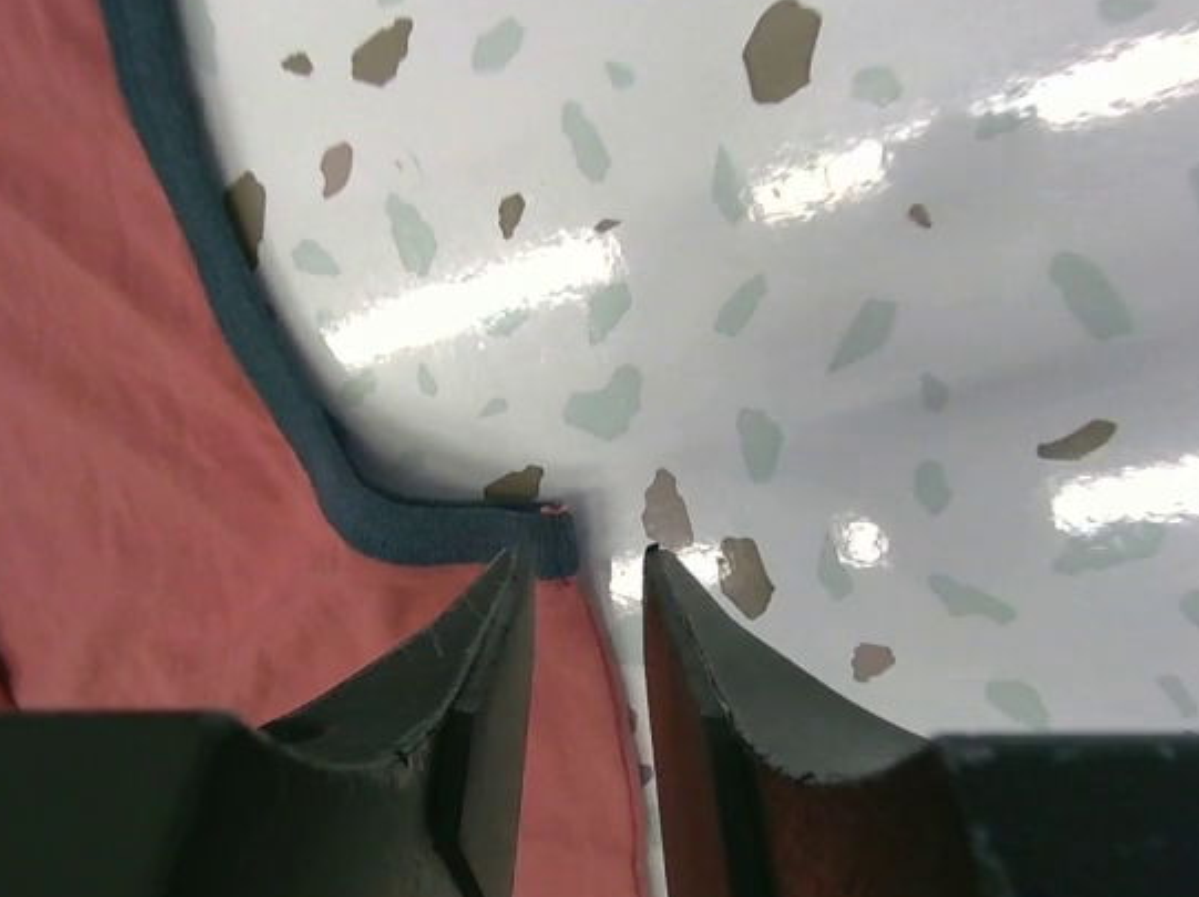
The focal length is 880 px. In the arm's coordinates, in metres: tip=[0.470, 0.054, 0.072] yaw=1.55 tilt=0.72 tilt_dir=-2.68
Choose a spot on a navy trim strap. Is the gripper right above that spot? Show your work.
Navy trim strap: pixel (391, 528)
Going straight down, the gripper lands at: (684, 484)
Gap right in the picture ≈ -0.071 m
Gap up in the picture ≈ -0.014 m
Picture right, in the arm's axes = (cos(yaw), sin(yaw)) = (cos(1.55), sin(1.55)) = (0.021, 1.000)
Picture up, in the arm's axes = (-sin(yaw), cos(yaw)) = (-1.000, 0.021)
Move = gap right × picture right + gap up × picture up = -0.071 × (0.021, 1.000) + (-0.014) × (-1.000, 0.021) = (0.013, -0.071) m
Goal = tip + move = (0.470, 0.054) + (0.013, -0.071) = (0.483, -0.017) m
Length of the move = √(0.013² + (-0.071)²) = 0.072 m
Lined up (within 0.02 m)? 0.072 ≥ 0.02, so no
